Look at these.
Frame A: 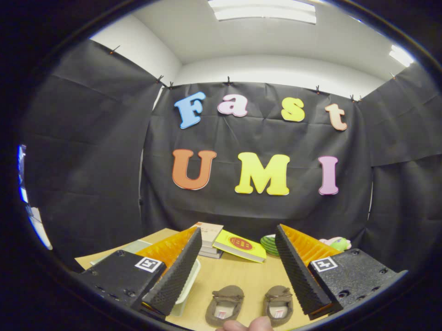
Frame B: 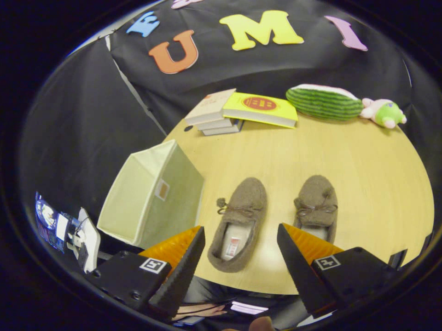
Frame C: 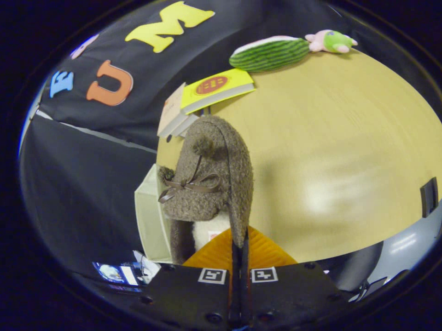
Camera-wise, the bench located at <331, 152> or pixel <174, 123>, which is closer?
the bench located at <331, 152>
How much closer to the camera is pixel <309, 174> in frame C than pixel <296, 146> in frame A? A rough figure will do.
67 centimeters
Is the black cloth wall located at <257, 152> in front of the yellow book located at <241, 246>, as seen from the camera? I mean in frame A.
no
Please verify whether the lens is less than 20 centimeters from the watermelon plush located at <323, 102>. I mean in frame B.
no
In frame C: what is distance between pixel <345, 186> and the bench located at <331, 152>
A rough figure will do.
8 centimeters
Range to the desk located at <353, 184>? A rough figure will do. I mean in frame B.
25 centimeters
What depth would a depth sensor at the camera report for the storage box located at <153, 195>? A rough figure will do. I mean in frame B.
25 centimeters
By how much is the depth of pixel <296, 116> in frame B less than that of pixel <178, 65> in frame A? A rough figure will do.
129 centimeters
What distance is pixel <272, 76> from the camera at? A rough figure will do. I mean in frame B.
59 centimeters
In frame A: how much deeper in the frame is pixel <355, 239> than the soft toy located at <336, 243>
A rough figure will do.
19 centimeters
